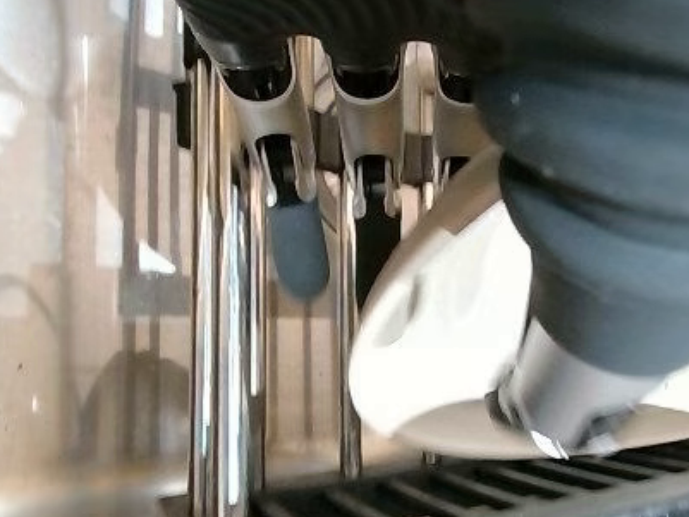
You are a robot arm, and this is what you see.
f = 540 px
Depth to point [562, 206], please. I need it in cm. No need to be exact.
~6 cm
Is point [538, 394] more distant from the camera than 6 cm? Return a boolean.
true
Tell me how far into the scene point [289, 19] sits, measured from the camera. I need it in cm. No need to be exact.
~9 cm
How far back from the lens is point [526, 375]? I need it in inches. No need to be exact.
~4 in
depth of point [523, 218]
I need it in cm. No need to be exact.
~7 cm
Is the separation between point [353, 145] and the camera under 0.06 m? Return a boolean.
false
